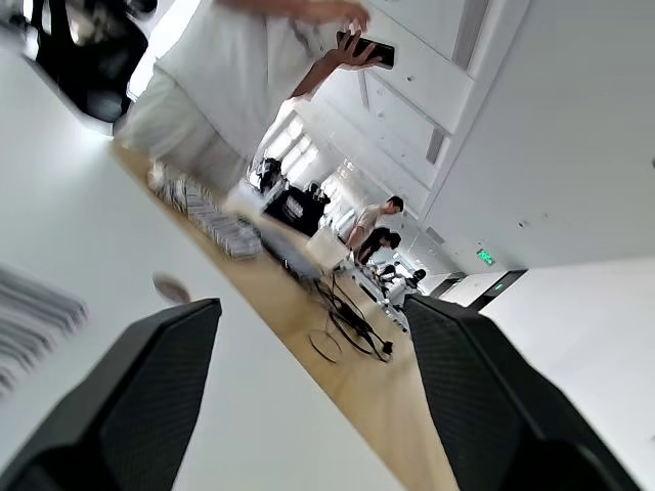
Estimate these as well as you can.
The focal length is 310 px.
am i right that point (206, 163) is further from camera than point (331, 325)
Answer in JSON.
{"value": true}
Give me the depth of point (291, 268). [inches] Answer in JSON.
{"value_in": 31.7}
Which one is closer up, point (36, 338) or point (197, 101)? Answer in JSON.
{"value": "point (36, 338)"}
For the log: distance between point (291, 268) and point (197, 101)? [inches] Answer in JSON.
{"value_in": 19.9}
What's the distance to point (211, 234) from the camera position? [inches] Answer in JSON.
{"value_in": 21.1}
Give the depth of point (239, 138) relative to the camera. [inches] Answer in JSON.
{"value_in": 34.7}
